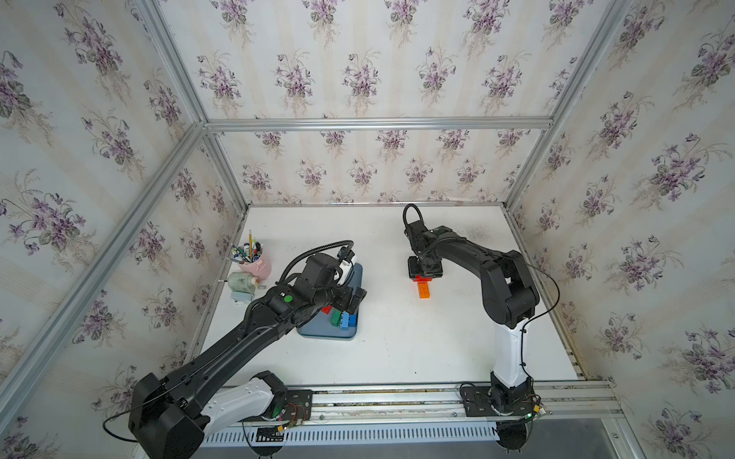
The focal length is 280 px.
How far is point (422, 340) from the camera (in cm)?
86.2
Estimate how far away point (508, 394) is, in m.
0.644
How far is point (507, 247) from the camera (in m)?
1.113
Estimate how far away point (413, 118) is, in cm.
100.6
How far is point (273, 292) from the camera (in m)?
0.539
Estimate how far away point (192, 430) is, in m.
0.405
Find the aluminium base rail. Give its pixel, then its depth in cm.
(409, 415), 73.8 cm
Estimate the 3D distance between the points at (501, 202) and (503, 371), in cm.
84.2
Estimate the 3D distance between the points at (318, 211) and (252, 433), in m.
0.798
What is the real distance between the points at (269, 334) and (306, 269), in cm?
14.0
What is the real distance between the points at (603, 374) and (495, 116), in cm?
86.6
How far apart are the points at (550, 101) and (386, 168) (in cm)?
60.7
